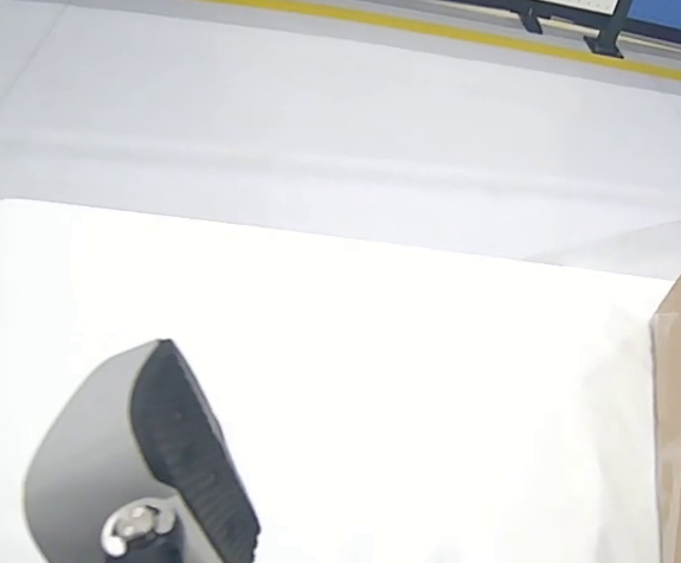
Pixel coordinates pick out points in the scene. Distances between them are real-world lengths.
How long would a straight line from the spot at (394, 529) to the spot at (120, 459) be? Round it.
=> 7in
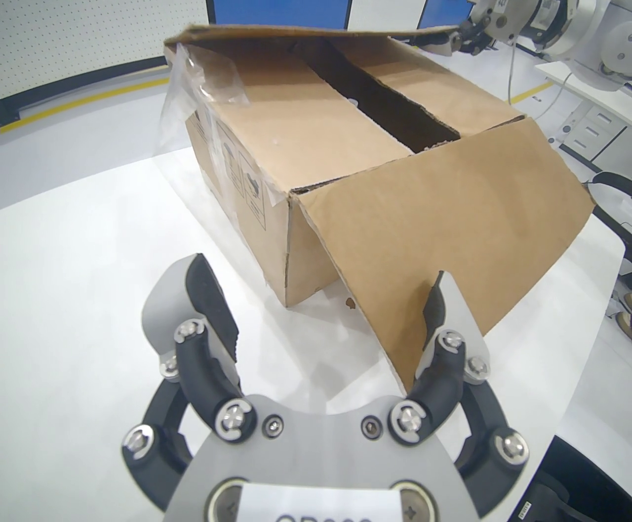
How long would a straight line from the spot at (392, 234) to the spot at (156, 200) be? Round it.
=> 12in
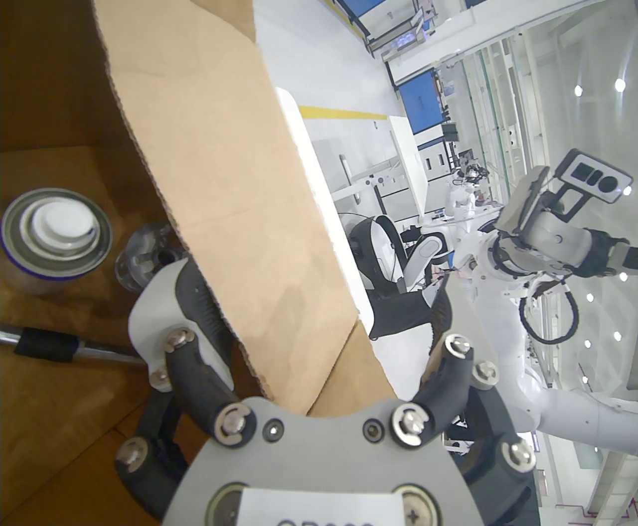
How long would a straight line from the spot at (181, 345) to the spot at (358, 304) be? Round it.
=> 22in
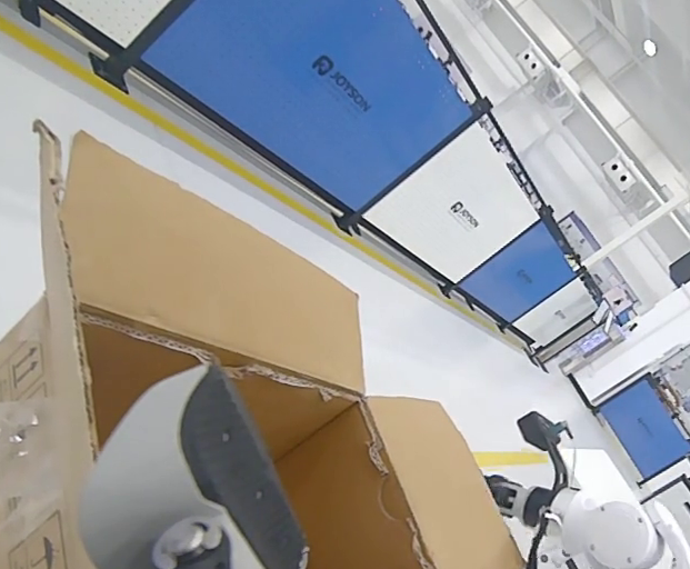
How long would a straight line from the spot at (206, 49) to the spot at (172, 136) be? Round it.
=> 15in
